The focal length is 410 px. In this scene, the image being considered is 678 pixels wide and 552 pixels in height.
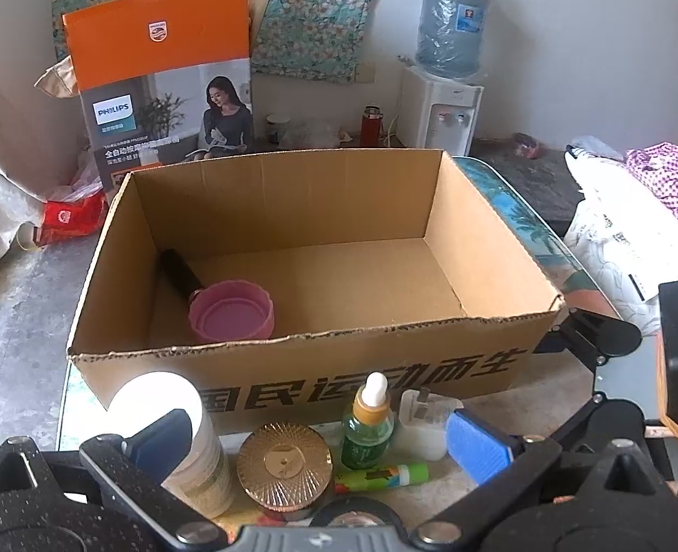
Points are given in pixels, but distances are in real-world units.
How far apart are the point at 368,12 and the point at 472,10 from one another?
0.42 meters

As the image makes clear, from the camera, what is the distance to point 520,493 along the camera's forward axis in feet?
0.22

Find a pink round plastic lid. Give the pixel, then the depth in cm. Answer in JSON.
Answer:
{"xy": [232, 318], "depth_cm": 35.2}

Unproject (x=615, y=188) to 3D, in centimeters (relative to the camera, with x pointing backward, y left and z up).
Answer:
(-54.7, -44.9, 15.3)

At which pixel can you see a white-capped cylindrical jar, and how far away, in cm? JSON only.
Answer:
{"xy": [208, 472], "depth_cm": 19.3}

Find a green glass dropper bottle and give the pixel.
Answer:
[367, 427]

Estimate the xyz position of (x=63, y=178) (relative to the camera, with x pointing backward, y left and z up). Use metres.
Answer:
(-1.192, 0.966, 0.373)

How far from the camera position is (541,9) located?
1455 mm

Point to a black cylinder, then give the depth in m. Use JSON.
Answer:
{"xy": [179, 273], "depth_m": 0.380}

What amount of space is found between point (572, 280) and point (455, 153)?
139.2cm

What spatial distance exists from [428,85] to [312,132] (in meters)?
0.52

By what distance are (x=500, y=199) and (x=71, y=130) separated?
1.51 meters

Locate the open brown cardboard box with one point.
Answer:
[354, 376]

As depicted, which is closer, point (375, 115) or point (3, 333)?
point (3, 333)

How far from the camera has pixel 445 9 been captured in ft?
4.20

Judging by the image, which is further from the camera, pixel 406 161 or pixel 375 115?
pixel 375 115

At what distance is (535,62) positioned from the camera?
1649 millimetres

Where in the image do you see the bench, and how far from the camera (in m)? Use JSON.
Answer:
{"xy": [425, 498], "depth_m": 0.253}

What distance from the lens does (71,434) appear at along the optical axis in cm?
26.5

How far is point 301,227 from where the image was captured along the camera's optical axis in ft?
1.40

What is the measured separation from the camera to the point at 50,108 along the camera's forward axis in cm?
110.5

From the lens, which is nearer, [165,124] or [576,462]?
[576,462]

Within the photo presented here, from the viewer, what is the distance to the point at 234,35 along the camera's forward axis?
0.85 meters
